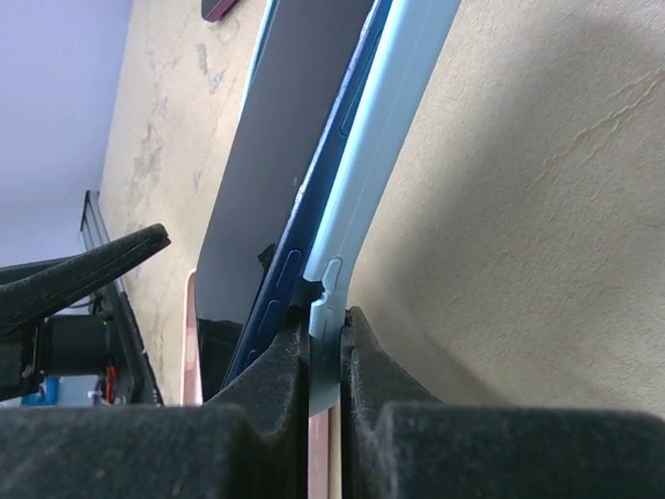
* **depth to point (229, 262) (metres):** 0.15
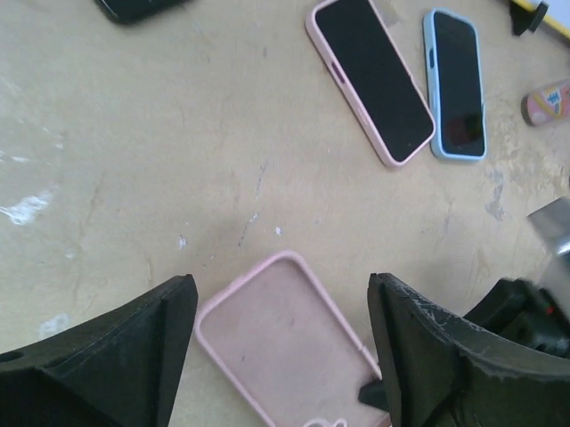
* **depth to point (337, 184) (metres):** 0.32
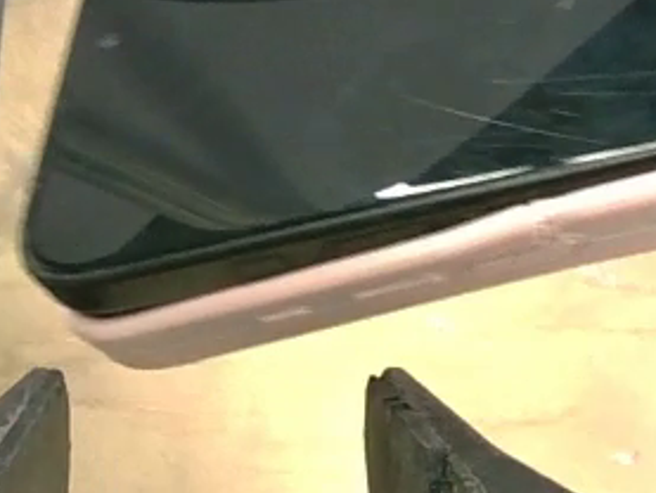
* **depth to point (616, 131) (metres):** 0.10
